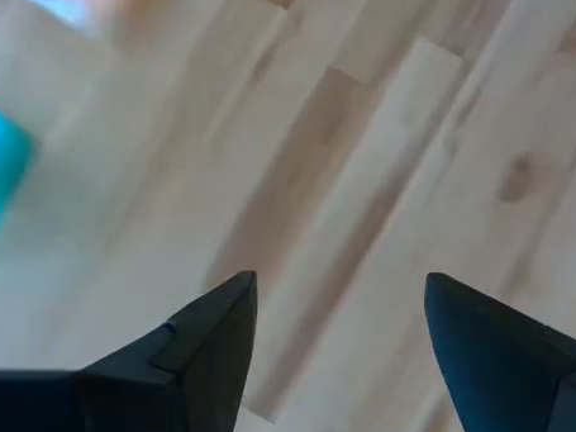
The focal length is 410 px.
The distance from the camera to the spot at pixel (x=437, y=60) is 28 centimeters.
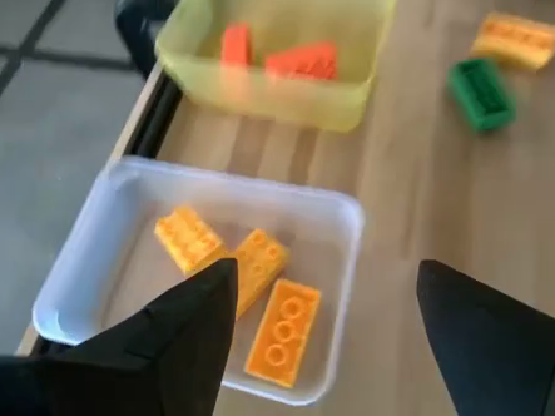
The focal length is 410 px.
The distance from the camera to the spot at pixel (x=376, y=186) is 34 centimeters.
